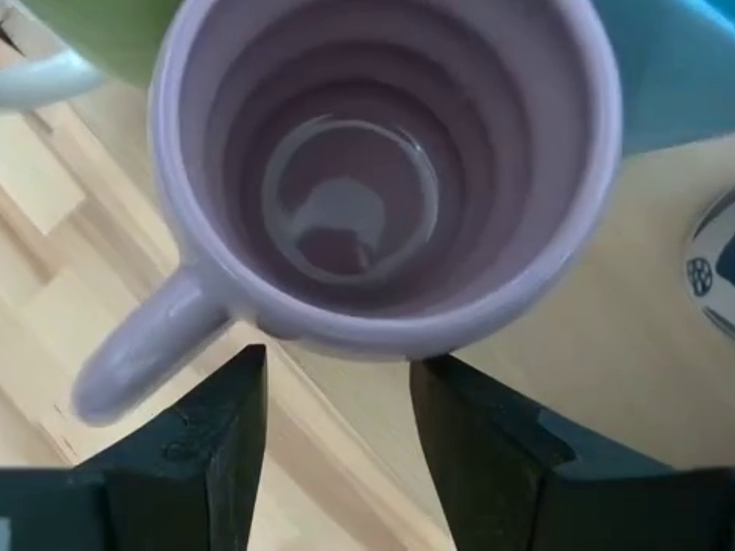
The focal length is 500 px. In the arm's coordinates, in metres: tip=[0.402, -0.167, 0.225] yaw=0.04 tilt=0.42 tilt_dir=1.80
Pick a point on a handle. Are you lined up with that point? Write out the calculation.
Handle: pixel (73, 73)
Spot straight below the gripper: (342, 321)
Gap right in the image ≈ -0.080 m
Gap up in the image ≈ 0.081 m
Image right, in the arm's axes = (cos(yaw), sin(yaw)) = (cos(0.04), sin(0.04)) = (0.999, 0.040)
Image up, in the arm's axes = (-sin(yaw), cos(yaw)) = (-0.040, 0.999)
Move = gap right × image right + gap up × image up = -0.080 × (0.999, 0.040) + 0.081 × (-0.040, 0.999) = (-0.083, 0.078) m
Target = tip + move = (0.402, -0.167) + (-0.083, 0.078) = (0.319, -0.089) m
Length of the move = √((-0.083)² + 0.078²) = 0.114 m
Lined up (within 0.02 m)? 0.114 ≥ 0.02, so no
